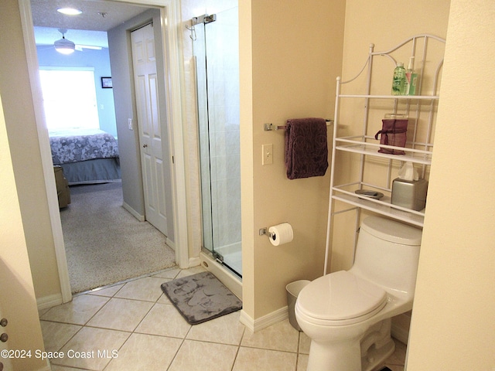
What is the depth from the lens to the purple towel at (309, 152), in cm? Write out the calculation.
Opposite edges: (306, 117), (306, 178)
Actual size parallel to the image plane ≈ 35.1 cm
Size in the image = 178 - 117 = 61 px
Focal length ≈ 350 px
Depth = focal length × actual size / size in the image = 350 × 35.1 / 61 = 201.4 cm
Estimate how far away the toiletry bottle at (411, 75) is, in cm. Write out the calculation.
Opposite edges: (411, 56), (411, 95)
Actual size parallel to the image plane ≈ 19.7 cm
Size in the image = 95 - 56 = 39 px
Depth = focal length × actual size / size in the image = 350 × 19.7 / 39 = 176.8 cm
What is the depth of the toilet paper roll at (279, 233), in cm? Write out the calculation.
Opposite edges: (268, 238), (293, 231)
Actual size parallel to the image plane ≈ 15.4 cm
Size in the image = √((293 - 268)² + (238 - 231)²) = 26 px
Depth = focal length × actual size / size in the image = 350 × 15.4 / 26 = 207.3 cm
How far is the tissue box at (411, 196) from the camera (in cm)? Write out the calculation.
Opposite edges: (391, 194), (426, 194)
Actual size parallel to the image plane ≈ 17.7 cm
Size in the image = 426 - 391 = 35 px
Depth = focal length × actual size / size in the image = 350 × 17.7 / 35 = 177.0 cm
